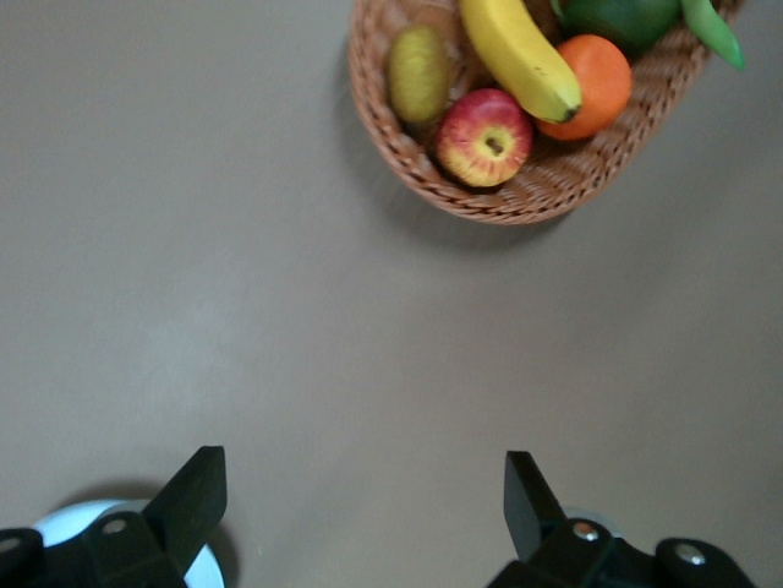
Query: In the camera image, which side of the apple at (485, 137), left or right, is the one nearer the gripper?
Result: left
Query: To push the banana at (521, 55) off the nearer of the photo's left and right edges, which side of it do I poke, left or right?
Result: left
